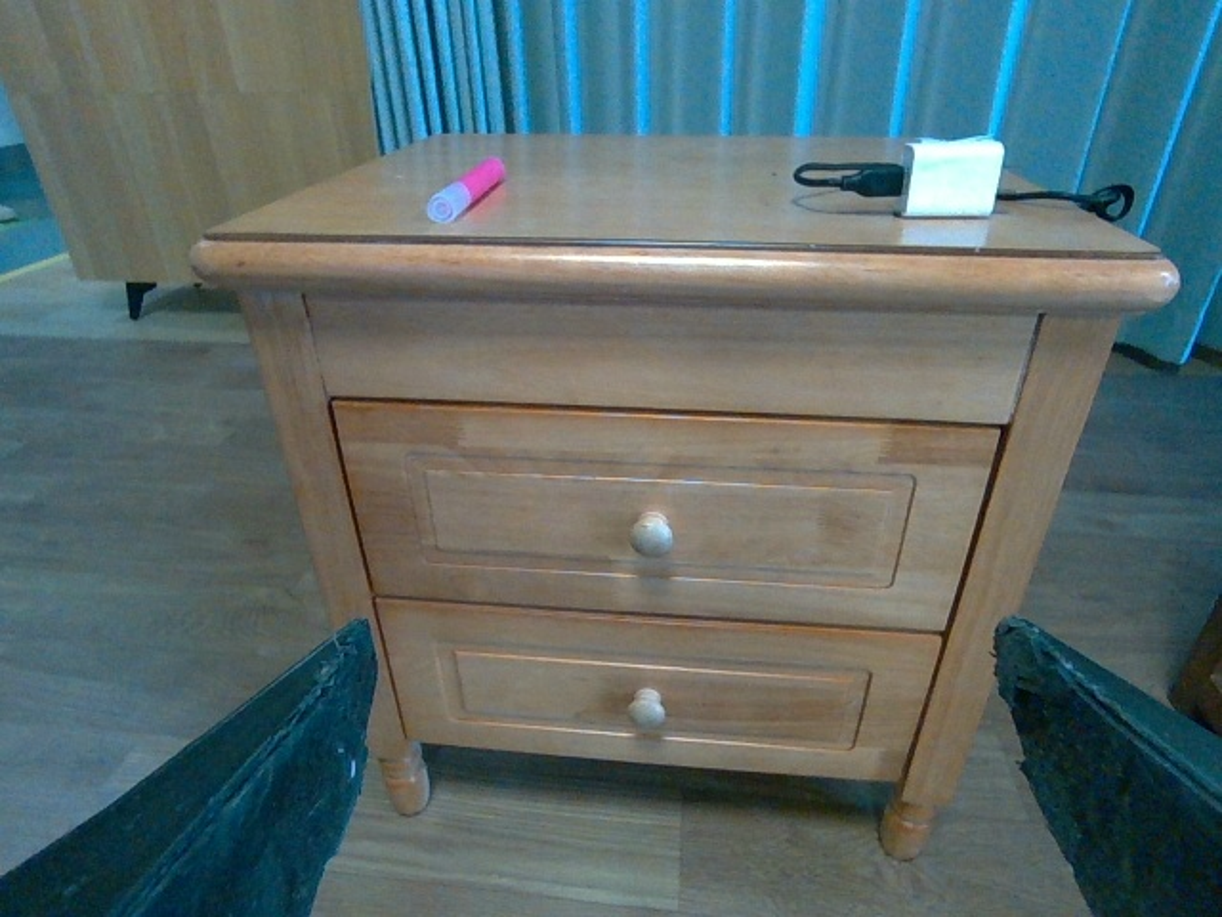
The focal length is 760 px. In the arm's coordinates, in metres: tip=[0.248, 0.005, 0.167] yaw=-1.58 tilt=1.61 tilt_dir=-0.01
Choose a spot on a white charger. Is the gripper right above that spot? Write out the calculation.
White charger: at (951, 176)
Spot straight below the gripper: below the image
Offset right in the image ≈ 0.170 m
Offset up in the image ≈ 0.350 m
Image right, in the arm's axes = (cos(yaw), sin(yaw)) = (cos(-1.58), sin(-1.58)) = (-0.009, -1.000)
Image up, in the arm's axes = (-sin(yaw), cos(yaw)) = (1.000, -0.009)
Move = offset right × image right + offset up × image up = 0.170 × (-0.009, -1.000) + 0.350 × (1.000, -0.009) = (0.348, -0.173) m
Target = tip + move = (0.248, 0.005) + (0.348, -0.173) = (0.596, -0.168) m
Distance to move = √(0.348² + (-0.173)²) = 0.389 m
Lined up (within 0.02 m)? 0.389 ≥ 0.02, so no
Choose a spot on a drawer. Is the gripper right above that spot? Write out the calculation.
Drawer: at (518, 516)
Spot straight below the gripper: below the image
Offset right in the image ≈ -0.073 m
Offset up in the image ≈ 0.321 m
Image right, in the arm's axes = (cos(yaw), sin(yaw)) = (cos(-1.58), sin(-1.58)) = (-0.009, -1.000)
Image up, in the arm's axes = (-sin(yaw), cos(yaw)) = (1.000, -0.009)
Move = offset right × image right + offset up × image up = -0.073 × (-0.009, -1.000) + 0.321 × (1.000, -0.009) = (0.322, 0.070) m
Target = tip + move = (0.248, 0.005) + (0.322, 0.070) = (0.570, 0.075) m
Distance to move = √(0.322² + 0.070²) = 0.330 m
Lined up (within 0.02 m)? 0.330 ≥ 0.02, so no
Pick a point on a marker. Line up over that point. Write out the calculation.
Marker: at (464, 188)
Spot straight below the gripper: below the image
Offset right in the image ≈ -0.093 m
Offset up in the image ≈ 0.371 m
Image right, in the arm's axes = (cos(yaw), sin(yaw)) = (cos(-1.58), sin(-1.58)) = (-0.009, -1.000)
Image up, in the arm's axes = (-sin(yaw), cos(yaw)) = (1.000, -0.009)
Move = offset right × image right + offset up × image up = -0.093 × (-0.009, -1.000) + 0.371 × (1.000, -0.009) = (0.372, 0.090) m
Target = tip + move = (0.248, 0.005) + (0.372, 0.090) = (0.620, 0.095) m
Distance to move = √(0.372² + 0.090²) = 0.383 m
Lined up already (within 0.02 m)? 0.383 ≥ 0.02, so no
